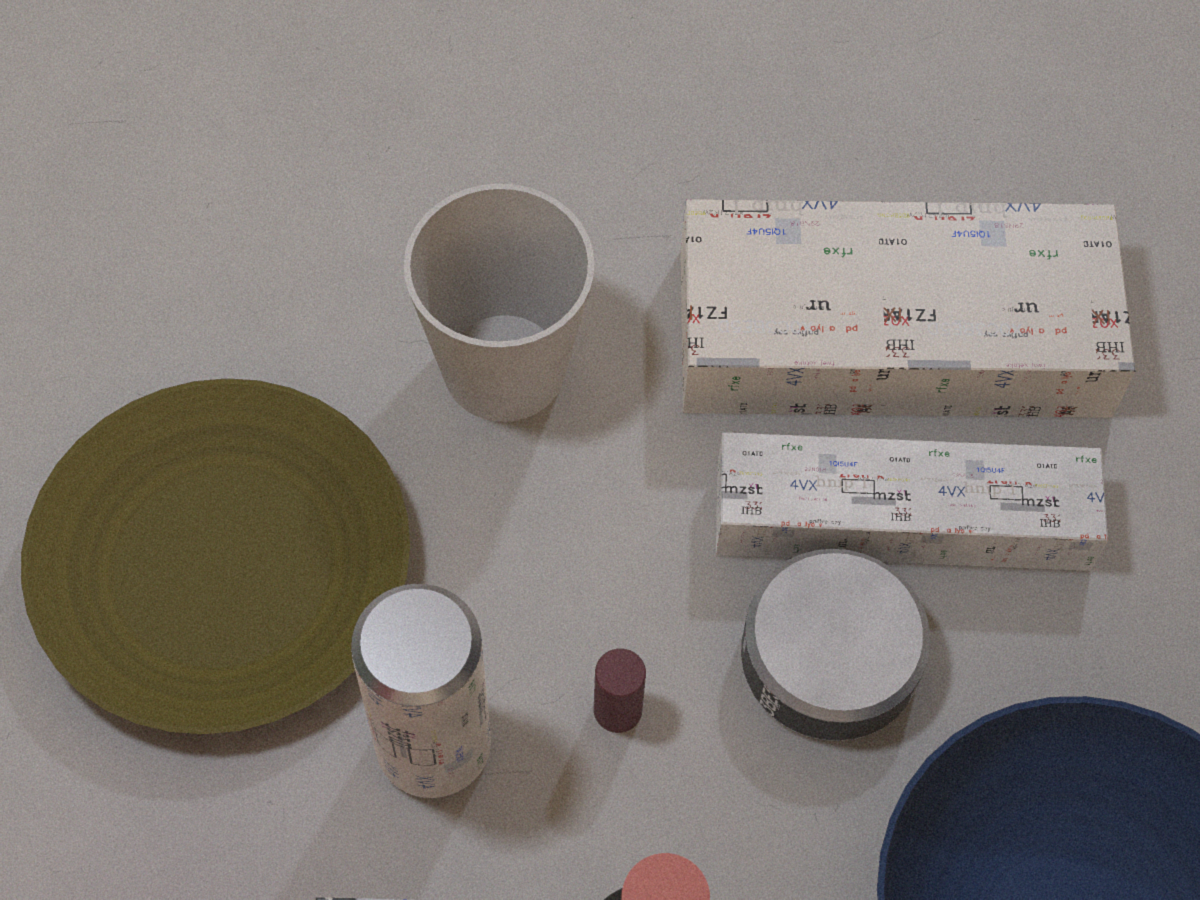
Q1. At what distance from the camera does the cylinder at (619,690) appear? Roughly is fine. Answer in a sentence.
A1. The camera is separated from the cylinder at (619,690) by 95 cm.

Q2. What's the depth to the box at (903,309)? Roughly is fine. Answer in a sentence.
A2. From the viewpoint of this photo, the box at (903,309) is 104 cm away.

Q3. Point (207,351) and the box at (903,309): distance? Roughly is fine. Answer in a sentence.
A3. The box at (903,309) lies at a distance from point (207,351) of about 35 cm.

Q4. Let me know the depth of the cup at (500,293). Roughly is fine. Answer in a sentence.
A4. The cup at (500,293) lies at roughly 107 cm from the camera.

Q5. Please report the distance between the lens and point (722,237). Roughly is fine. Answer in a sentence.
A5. The camera is separated from point (722,237) by 106 cm.

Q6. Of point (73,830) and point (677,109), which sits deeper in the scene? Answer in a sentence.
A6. Of the pair point (73,830) and point (677,109), the one farther out is point (677,109).

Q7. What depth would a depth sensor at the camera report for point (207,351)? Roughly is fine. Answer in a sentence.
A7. The image puts point (207,351) at a depth of 108 cm.

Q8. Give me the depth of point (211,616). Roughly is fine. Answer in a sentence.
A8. The camera sees point (211,616) at a depth of 101 cm.

